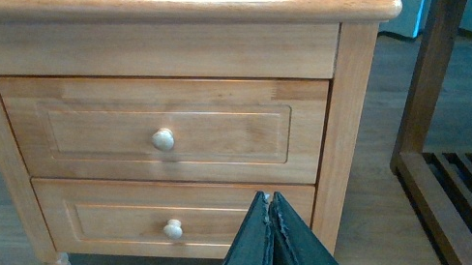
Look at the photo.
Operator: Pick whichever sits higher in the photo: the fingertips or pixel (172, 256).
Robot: the fingertips
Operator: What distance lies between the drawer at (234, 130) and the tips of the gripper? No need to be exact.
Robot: 348 mm
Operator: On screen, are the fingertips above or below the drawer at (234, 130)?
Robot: below
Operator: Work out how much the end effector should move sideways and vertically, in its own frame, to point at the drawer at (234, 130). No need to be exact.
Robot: 1 mm to the left, then 170 mm down
